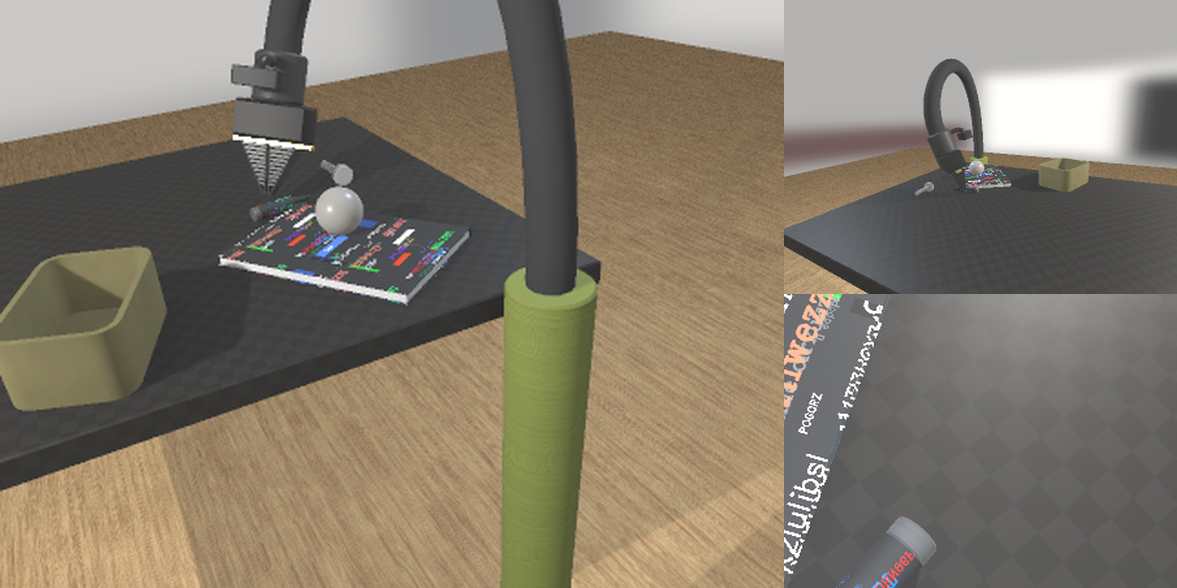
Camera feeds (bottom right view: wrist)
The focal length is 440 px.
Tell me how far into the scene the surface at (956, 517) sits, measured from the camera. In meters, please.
I'd say 0.171m.
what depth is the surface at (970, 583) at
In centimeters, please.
It's 16.3cm away.
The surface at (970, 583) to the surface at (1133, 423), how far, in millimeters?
I get 105mm.
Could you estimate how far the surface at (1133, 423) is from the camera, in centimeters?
It's about 21.0cm away.
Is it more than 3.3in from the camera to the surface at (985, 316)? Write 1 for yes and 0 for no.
1
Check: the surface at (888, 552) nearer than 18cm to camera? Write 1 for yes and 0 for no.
1
